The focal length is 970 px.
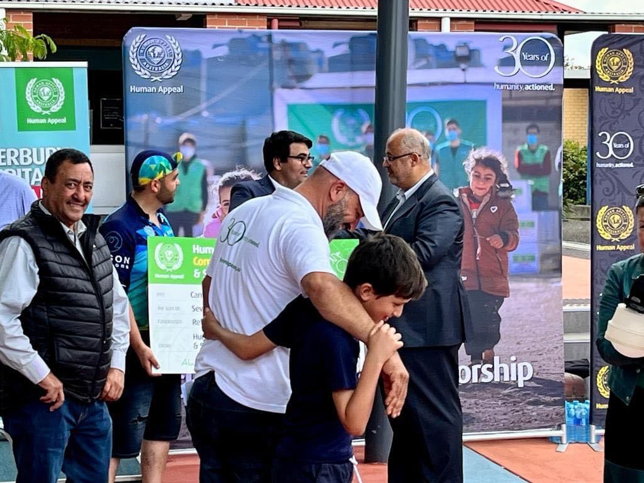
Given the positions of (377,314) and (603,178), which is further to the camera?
(603,178)

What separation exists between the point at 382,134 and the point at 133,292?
1776mm

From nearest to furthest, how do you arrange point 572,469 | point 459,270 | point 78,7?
point 459,270 → point 572,469 → point 78,7

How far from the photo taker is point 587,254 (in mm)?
16702

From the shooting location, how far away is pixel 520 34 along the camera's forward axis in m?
5.88

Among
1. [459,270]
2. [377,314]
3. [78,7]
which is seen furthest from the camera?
[78,7]

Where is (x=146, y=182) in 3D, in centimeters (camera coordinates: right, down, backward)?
(-80, -27, -438)

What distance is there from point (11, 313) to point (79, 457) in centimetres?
69

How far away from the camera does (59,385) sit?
3.51 metres

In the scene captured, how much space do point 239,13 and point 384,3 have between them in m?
8.61

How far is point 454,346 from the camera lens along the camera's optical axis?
4512 millimetres

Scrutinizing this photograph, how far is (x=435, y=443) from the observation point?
4.41m

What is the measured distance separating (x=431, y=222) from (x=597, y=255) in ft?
6.44

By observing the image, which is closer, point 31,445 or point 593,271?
point 31,445

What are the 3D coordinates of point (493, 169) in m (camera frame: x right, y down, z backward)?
(1.05, -0.44, -5.93)

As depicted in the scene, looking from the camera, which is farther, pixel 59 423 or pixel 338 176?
pixel 59 423

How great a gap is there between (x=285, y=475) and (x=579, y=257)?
577 inches

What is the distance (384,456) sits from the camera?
5.64 metres

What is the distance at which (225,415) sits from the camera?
291 cm

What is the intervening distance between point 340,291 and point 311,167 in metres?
2.95

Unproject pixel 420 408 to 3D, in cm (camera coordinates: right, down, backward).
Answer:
(45, 76, -441)

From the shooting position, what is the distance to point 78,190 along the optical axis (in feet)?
12.0

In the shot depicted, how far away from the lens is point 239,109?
5672 mm
